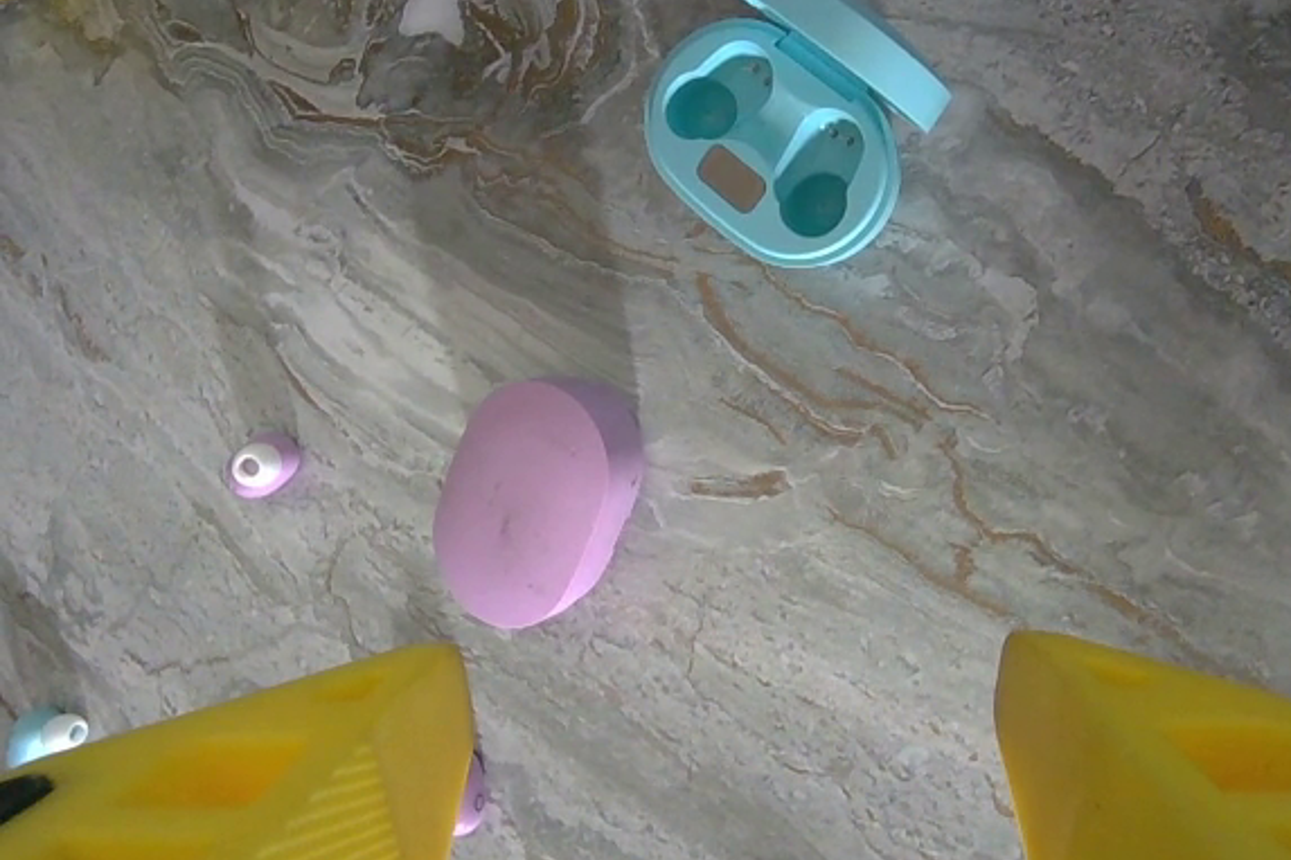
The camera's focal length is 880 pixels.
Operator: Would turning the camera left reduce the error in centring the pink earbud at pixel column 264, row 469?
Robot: yes
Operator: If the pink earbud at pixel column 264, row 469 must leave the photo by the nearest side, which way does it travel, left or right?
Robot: left
